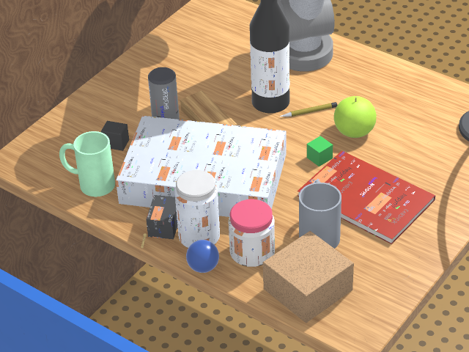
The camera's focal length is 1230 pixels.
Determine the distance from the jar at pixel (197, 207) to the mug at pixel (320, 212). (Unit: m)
0.21

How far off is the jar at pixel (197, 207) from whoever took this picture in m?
2.09

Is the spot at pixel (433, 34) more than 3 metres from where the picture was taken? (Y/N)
Y.

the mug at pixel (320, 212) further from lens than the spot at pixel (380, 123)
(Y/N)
N.

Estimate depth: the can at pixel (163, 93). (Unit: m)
2.33

